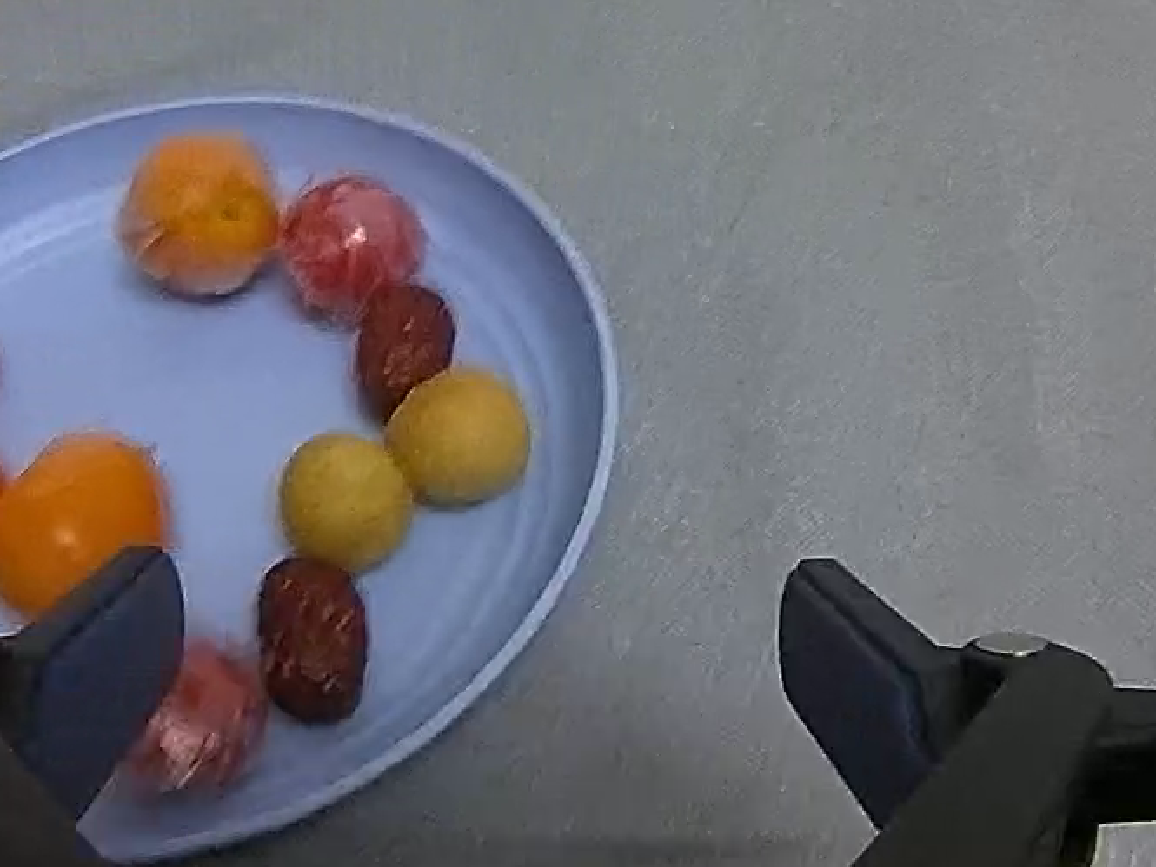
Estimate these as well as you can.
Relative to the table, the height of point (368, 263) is 1.9 centimeters.
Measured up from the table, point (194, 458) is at 0.0 centimeters.
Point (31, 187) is 1.8 centimeters above the table.
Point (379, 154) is 1.9 centimeters above the table.
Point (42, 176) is 1.9 centimeters above the table.
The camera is 22.9 centimeters above the table.
